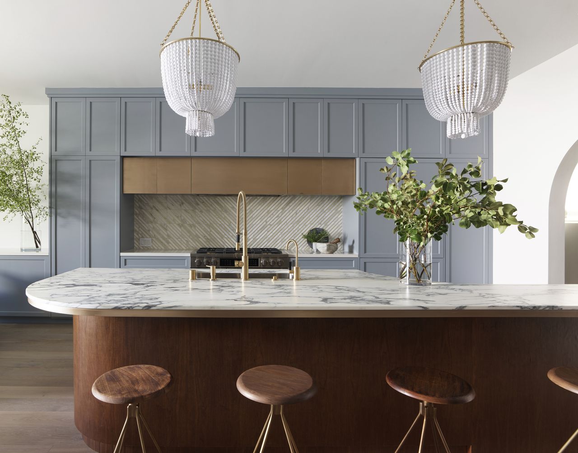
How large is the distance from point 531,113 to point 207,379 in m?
3.90

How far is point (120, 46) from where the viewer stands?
3.10 m

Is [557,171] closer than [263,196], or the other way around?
[557,171]

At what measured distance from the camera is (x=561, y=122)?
330 centimetres

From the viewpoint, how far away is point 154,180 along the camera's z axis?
410 cm

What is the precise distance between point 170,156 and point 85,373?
2.82 meters

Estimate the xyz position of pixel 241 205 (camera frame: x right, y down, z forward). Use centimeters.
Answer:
(-59, -27, 452)

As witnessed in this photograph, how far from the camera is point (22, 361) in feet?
9.88

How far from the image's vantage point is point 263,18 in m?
2.68

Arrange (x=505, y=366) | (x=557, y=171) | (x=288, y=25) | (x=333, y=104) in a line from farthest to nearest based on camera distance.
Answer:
(x=333, y=104) → (x=557, y=171) → (x=288, y=25) → (x=505, y=366)

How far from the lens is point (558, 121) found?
333 centimetres

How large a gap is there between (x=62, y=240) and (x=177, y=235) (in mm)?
1242

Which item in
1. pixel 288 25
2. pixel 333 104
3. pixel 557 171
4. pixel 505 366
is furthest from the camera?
pixel 333 104

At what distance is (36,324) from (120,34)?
3288 mm

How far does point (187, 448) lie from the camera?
1.69 m

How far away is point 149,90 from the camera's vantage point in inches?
158

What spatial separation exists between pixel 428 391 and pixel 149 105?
3.96 metres

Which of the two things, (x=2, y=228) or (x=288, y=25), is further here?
(x=2, y=228)

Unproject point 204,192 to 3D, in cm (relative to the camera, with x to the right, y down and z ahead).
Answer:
(-96, -39, 412)

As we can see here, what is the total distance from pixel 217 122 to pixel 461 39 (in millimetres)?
2740

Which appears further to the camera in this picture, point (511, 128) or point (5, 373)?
point (511, 128)

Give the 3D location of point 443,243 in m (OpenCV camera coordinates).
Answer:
(1.75, 0.19, 4.09)

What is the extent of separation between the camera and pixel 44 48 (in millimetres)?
3166
